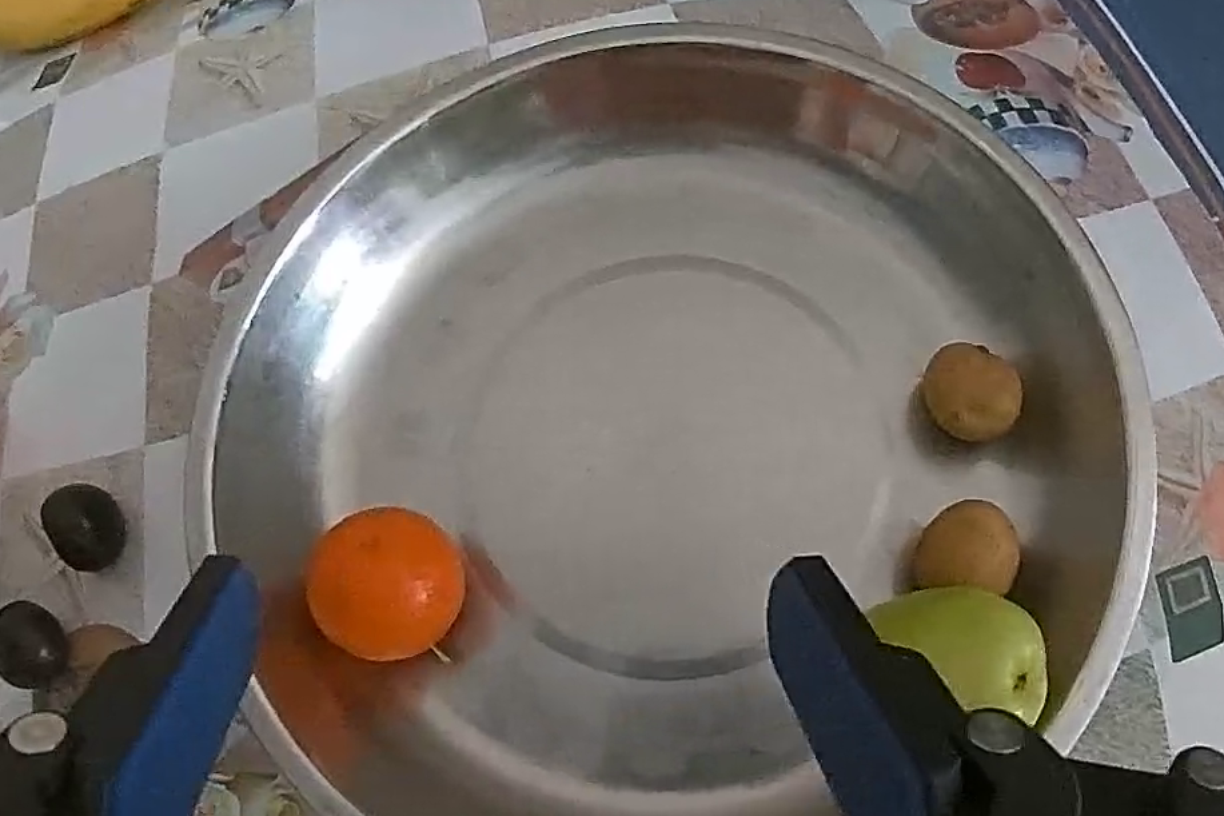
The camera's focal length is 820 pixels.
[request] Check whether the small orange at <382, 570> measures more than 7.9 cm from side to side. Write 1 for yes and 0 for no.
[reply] 0
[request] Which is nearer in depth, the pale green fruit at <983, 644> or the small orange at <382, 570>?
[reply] The pale green fruit
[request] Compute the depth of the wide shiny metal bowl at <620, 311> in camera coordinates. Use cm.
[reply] About 23 cm
